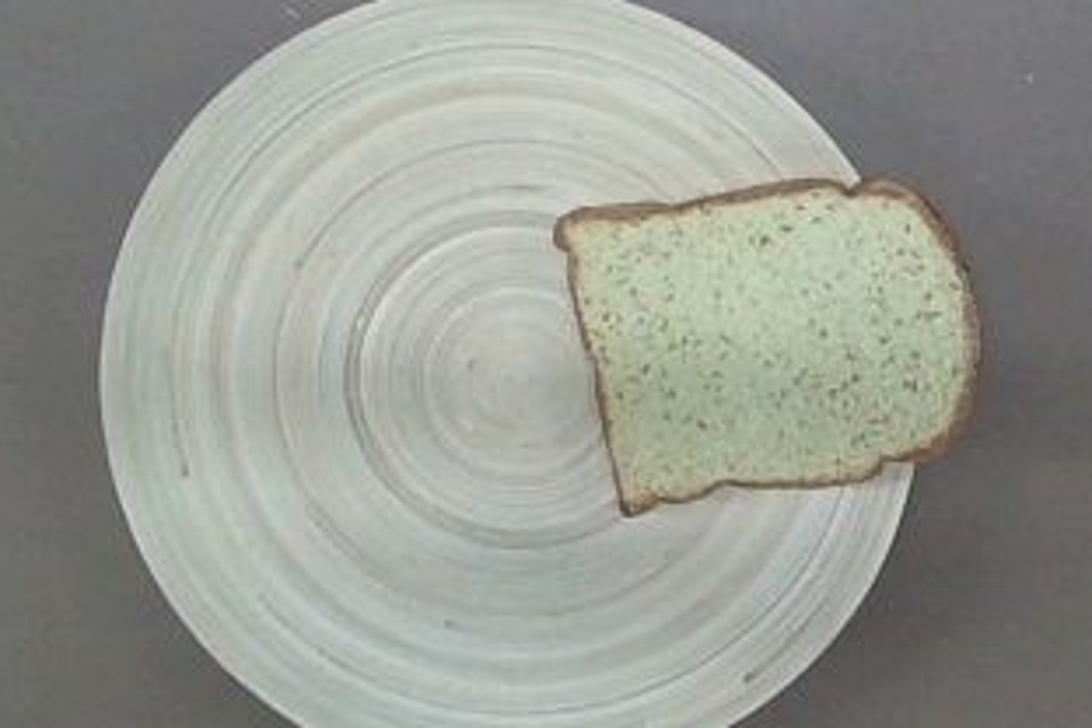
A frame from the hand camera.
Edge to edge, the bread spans 0.140 metres.
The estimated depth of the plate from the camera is 0.518 metres.
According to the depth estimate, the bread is 0.481 metres from the camera.
